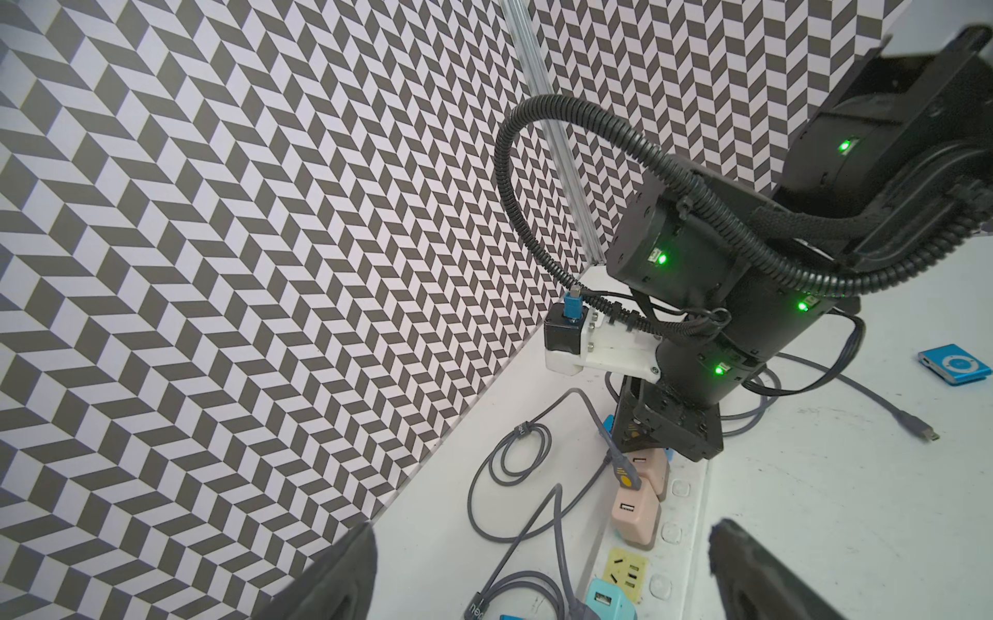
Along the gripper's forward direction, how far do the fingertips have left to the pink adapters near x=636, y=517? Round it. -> ~14 centimeters.
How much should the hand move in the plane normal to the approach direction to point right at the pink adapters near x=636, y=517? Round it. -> 9 centimeters right and 18 centimeters down.
